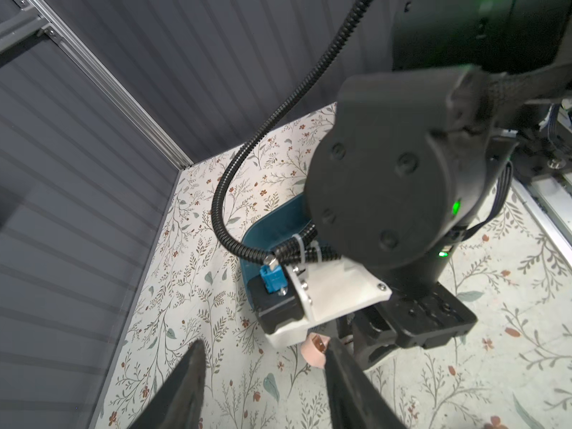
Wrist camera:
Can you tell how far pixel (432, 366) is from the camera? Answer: about 28.1 centimetres
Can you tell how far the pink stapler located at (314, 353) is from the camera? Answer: about 21.3 centimetres
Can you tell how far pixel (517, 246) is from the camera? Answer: about 31.1 centimetres
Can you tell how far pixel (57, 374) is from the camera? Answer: about 40.6 centimetres
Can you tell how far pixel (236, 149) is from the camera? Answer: about 70.1 centimetres
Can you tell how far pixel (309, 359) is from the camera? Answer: about 21.4 centimetres
